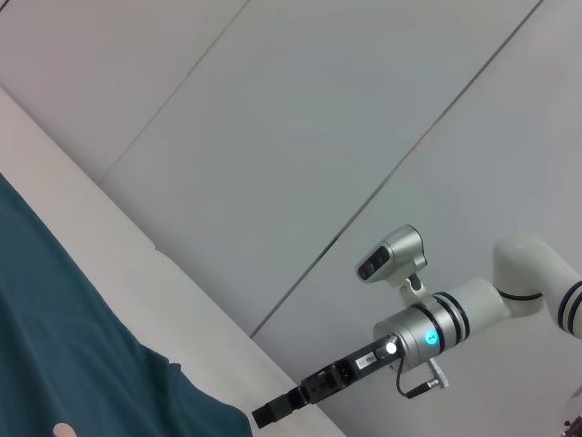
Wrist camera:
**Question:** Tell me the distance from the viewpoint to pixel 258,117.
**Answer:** 101.3 centimeters

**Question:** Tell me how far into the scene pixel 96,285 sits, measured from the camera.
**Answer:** 65.9 centimeters

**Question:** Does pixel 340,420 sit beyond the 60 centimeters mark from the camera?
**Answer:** yes

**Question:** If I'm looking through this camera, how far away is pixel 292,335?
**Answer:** 94.6 centimeters

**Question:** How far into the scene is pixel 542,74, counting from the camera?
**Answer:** 89.9 centimeters

